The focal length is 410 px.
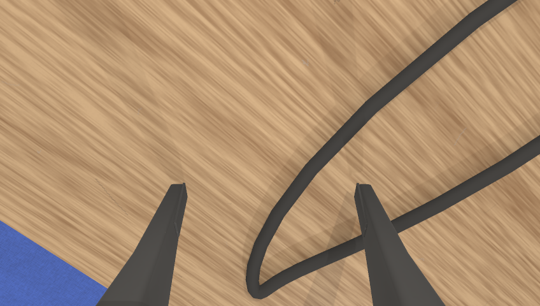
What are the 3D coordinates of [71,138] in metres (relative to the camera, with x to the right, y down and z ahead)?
(-0.065, -0.005, 0.136)

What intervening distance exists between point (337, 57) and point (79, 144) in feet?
0.29

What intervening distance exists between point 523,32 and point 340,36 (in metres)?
0.06

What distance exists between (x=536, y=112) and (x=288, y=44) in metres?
0.08

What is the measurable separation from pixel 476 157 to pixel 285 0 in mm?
83

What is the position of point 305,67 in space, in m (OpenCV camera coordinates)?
(0.011, -0.027, 0.128)

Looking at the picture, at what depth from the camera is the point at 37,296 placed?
0.98m

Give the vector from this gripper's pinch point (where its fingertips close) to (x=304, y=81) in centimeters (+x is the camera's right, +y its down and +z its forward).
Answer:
(1.0, -3.5, -1.0)

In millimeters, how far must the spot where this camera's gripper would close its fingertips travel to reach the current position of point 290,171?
9

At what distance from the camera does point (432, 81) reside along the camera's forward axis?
0.13 metres

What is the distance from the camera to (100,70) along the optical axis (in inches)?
5.01

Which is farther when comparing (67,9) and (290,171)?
(290,171)

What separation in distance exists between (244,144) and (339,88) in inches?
1.40

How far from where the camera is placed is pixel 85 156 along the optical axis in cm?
13.8

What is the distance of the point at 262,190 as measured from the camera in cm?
14.4

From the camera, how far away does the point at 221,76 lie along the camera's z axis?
5.07 inches

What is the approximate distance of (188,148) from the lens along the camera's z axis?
5.42 inches

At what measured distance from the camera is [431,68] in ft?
0.42

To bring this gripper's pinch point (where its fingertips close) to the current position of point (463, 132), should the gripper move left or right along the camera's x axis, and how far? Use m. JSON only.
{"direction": "right", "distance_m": 0.064}

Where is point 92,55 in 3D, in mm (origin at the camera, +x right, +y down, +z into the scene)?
(-54, -30, 125)

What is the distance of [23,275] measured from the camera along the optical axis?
95.8 cm
